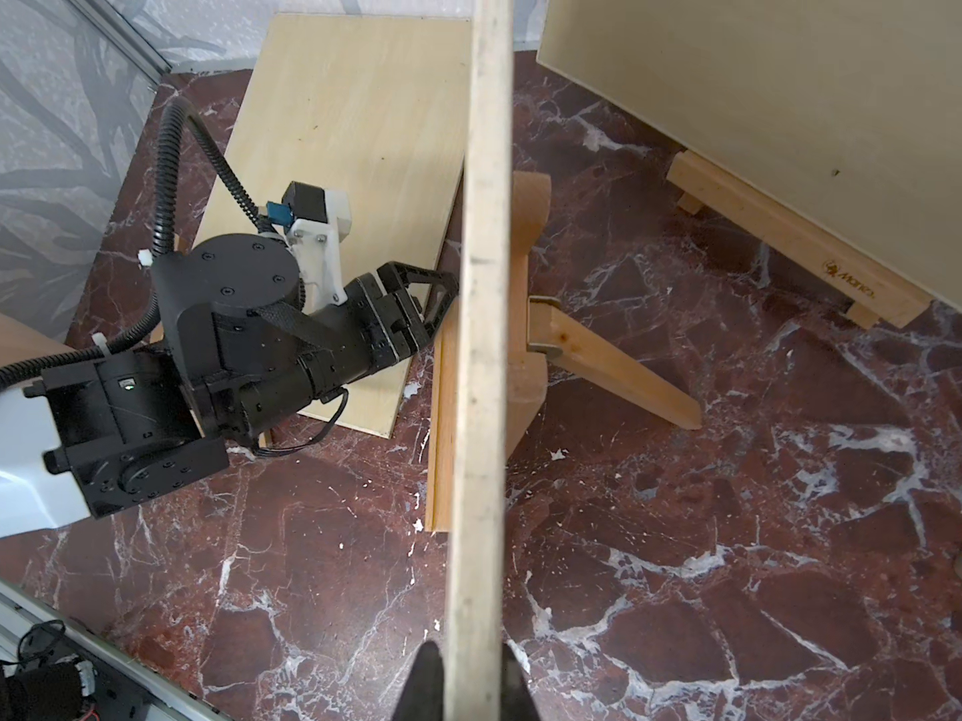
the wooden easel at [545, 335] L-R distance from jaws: Right: 0.04 m.
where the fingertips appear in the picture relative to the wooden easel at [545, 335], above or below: Below.
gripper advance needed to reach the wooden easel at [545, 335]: 0.14 m.
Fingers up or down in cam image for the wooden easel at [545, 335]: Up.
